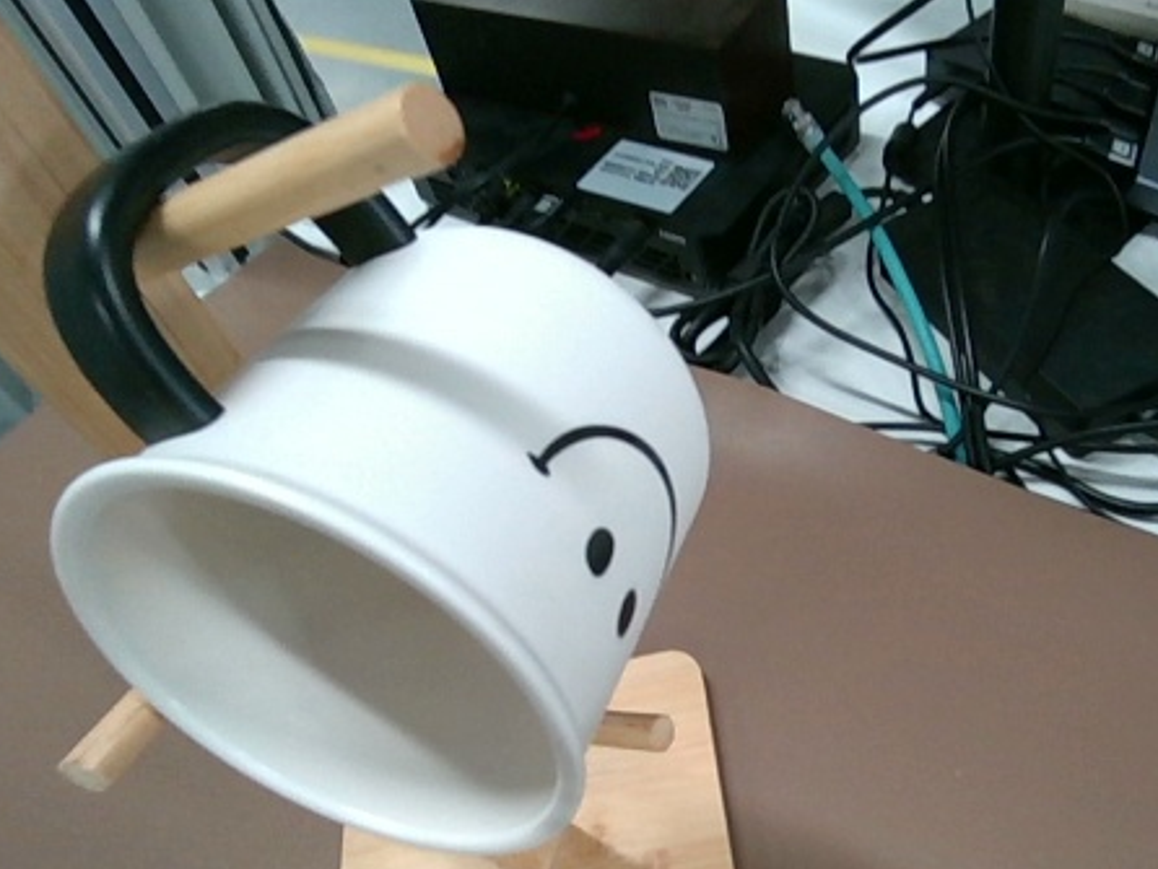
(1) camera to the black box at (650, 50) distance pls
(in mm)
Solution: about 566 mm
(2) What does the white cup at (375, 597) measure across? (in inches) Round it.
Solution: about 3 in
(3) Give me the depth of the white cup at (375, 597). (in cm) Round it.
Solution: about 20 cm
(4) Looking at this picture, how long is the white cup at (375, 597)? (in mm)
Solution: about 117 mm
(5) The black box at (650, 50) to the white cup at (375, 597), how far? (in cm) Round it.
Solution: about 48 cm
